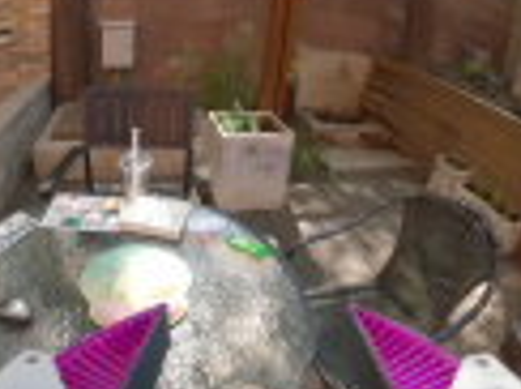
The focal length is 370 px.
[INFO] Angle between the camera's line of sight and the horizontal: 31°
